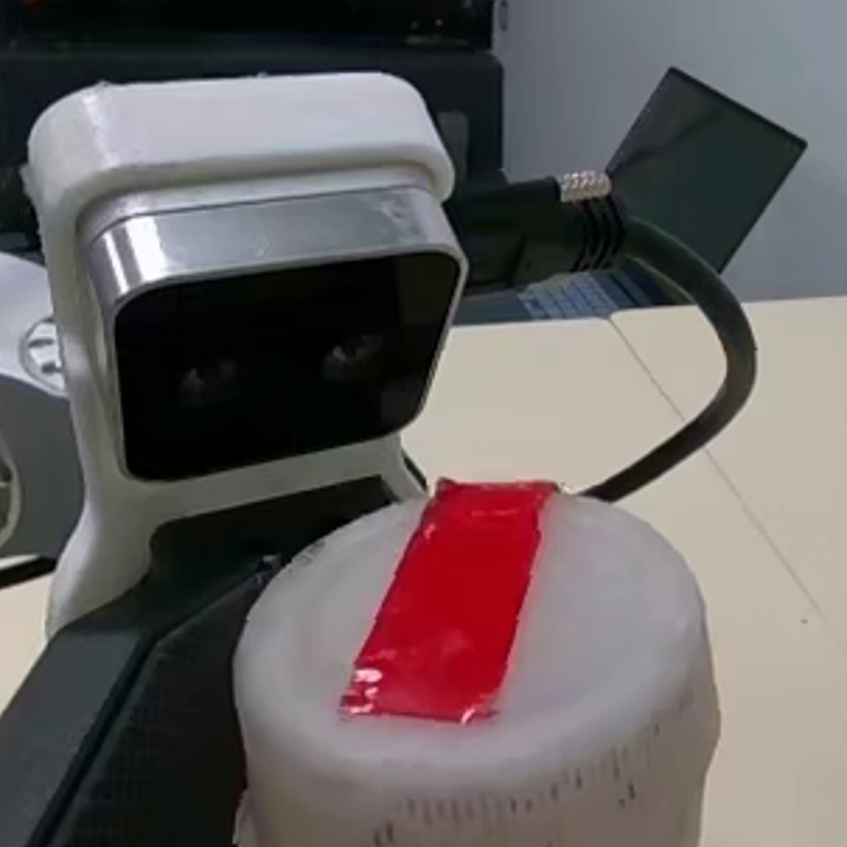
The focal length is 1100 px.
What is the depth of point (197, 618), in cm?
7.7
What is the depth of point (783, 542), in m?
0.52
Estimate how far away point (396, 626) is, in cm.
8.4
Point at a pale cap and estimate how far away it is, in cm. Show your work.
Pixel: (618, 682)
Edges: (248, 756), (716, 730)
Size in pixels = sqrt((716 - 248)^2 + (756 - 730)^2) = 469 px
Physical size: about 3.5 cm
Depth = focal length * physical size / size in pixels = 1100 * 3.5 / 469 = 8.2 cm
